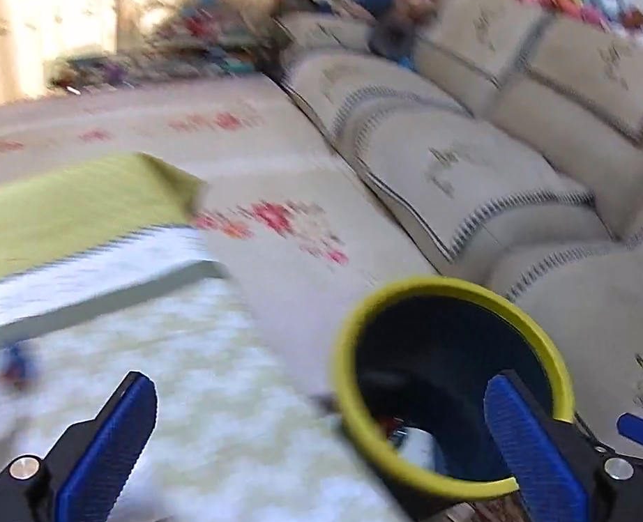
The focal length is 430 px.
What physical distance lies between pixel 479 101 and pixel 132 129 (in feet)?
4.712

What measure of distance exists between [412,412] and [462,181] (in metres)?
0.702

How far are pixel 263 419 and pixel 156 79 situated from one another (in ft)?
7.492

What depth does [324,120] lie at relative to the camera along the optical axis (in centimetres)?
162.1

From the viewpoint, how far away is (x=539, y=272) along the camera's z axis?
2.761 feet

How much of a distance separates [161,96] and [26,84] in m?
1.031

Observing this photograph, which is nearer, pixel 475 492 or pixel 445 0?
pixel 475 492

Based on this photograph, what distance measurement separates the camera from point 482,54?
1.577 m

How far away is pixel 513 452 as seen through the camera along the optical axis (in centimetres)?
9.1

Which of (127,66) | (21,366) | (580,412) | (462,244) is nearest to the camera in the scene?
(21,366)

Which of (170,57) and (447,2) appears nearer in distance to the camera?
(447,2)

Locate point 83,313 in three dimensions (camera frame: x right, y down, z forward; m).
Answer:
(-0.174, 0.038, 0.278)

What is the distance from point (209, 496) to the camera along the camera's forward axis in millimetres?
204

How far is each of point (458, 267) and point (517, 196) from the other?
239 millimetres

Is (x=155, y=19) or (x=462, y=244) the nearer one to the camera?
(x=462, y=244)

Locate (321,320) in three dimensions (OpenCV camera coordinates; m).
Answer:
(0.001, 0.137, 0.992)

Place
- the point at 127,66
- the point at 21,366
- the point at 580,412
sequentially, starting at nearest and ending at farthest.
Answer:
the point at 21,366, the point at 580,412, the point at 127,66

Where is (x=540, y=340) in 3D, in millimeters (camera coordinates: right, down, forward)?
(223, 80, 392)

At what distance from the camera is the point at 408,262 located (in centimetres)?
120.1

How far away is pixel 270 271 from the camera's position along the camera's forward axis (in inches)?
43.10

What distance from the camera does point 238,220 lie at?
123.9 centimetres

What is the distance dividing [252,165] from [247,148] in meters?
0.131

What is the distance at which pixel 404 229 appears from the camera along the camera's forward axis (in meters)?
1.319
